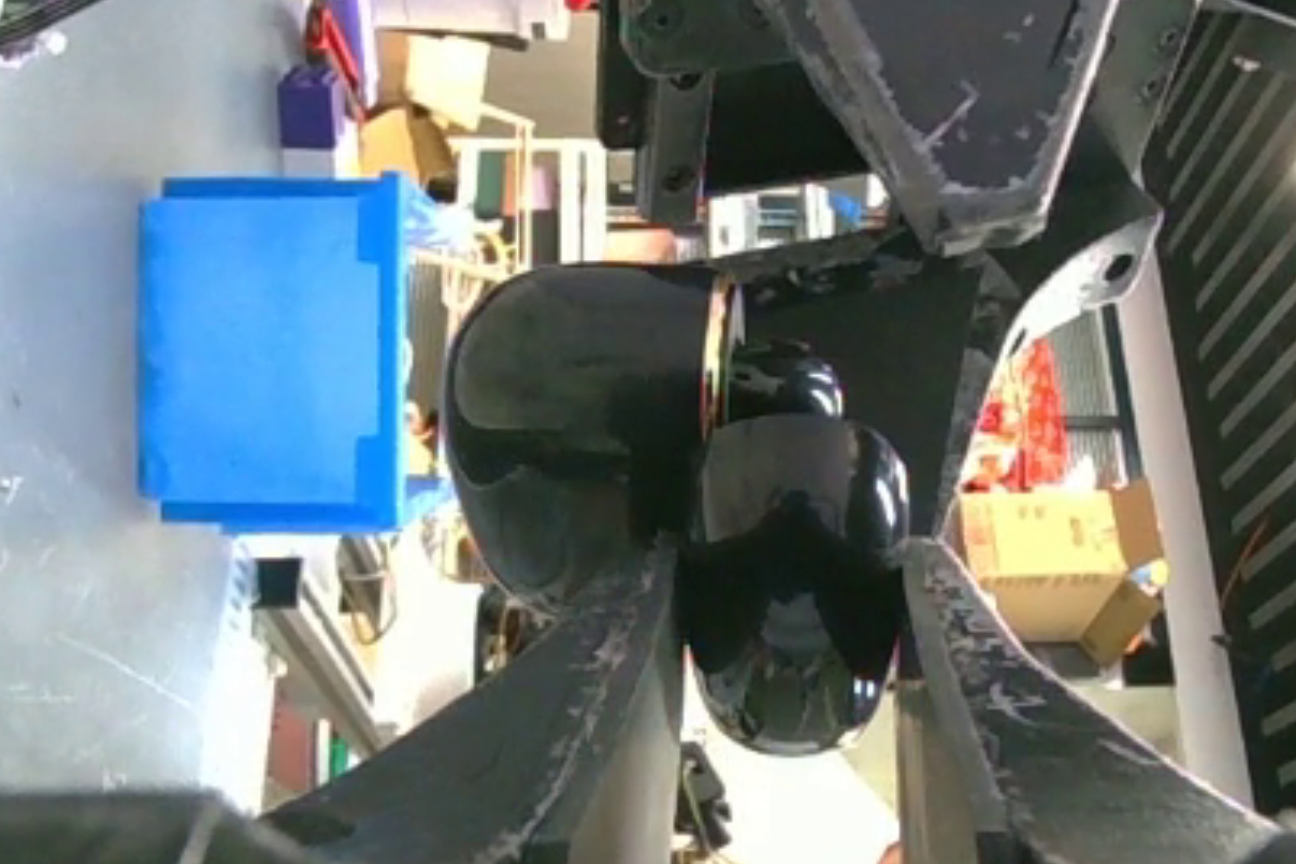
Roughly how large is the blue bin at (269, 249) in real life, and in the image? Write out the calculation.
Actual size ≈ 15.2 cm
Opposite edges: (275, 178), (275, 530)
Size in the image = 530 − 178 = 352 px
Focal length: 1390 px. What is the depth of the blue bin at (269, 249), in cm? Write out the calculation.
Distance = focal length × actual size / size in the image = 1390 × 15.2 / 352 = 60.0 cm
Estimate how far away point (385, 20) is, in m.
1.04
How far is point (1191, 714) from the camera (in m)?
4.08
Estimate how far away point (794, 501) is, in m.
0.13
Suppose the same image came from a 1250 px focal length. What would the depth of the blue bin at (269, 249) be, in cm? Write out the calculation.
Distance = focal length × actual size / size in the image = 1250 × 15.2 / 352 = 54.0 cm
